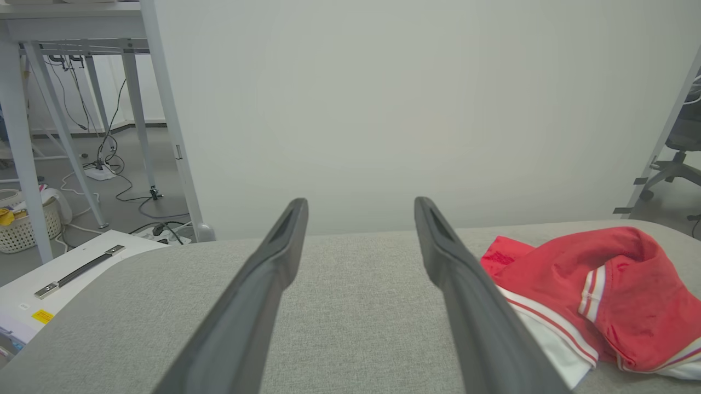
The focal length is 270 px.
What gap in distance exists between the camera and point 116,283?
1.087ft

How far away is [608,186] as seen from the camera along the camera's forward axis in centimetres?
64.8

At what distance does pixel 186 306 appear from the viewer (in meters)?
0.29

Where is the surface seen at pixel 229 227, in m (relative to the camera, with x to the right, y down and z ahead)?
(-0.293, 0.095, 0.651)

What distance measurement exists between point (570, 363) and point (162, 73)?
73.6 cm

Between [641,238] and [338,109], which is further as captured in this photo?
[338,109]

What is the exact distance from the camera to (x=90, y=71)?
1.52 metres

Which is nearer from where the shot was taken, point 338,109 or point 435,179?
point 338,109

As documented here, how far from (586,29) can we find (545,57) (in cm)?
9.1

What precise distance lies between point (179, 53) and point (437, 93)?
0.50 m

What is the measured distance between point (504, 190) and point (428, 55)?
364 mm

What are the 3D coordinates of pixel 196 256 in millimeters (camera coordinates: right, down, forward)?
(-219, 97, 379)

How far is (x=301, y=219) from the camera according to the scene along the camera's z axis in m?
0.10

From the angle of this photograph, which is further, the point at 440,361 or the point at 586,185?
the point at 586,185

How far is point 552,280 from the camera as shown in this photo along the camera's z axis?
25.9 cm

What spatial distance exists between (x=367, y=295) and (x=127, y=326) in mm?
259

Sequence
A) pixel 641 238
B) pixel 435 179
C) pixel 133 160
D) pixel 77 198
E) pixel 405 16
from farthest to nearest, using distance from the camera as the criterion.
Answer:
pixel 133 160 → pixel 77 198 → pixel 435 179 → pixel 405 16 → pixel 641 238

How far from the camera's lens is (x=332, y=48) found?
1.623 ft

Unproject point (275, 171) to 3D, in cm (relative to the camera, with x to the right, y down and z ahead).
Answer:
(-16.4, -4.0, 59.4)

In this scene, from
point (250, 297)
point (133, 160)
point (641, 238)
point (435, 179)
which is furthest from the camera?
point (133, 160)

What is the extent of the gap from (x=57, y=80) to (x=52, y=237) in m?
1.39

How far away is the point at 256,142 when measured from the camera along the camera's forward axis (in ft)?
1.85

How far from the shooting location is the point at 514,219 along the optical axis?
0.67 metres
